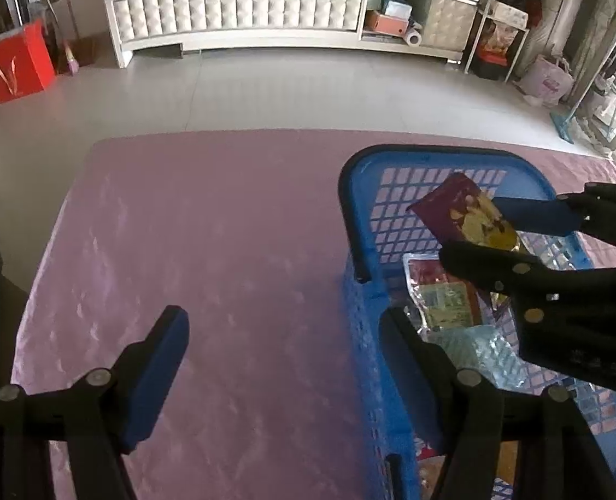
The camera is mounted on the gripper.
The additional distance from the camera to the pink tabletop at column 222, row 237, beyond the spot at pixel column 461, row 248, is 16.3 cm.
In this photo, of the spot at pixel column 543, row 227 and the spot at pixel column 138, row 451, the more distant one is the spot at pixel column 138, row 451.
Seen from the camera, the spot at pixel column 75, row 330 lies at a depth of 23.8 cm.
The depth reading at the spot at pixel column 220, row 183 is 33.7 cm.
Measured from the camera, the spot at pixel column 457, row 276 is 14.8 cm away.
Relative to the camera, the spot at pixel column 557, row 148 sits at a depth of 122.8 cm.
